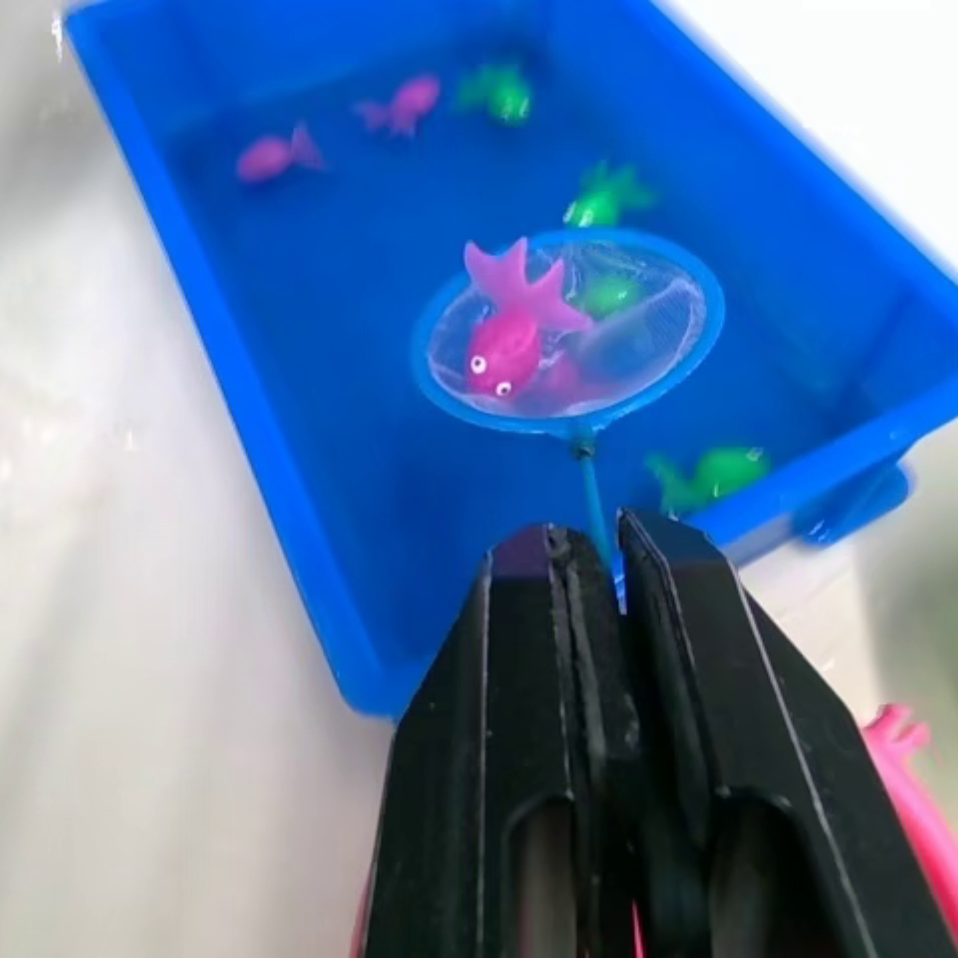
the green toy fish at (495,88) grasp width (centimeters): 3.3
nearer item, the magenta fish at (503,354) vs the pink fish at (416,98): magenta fish
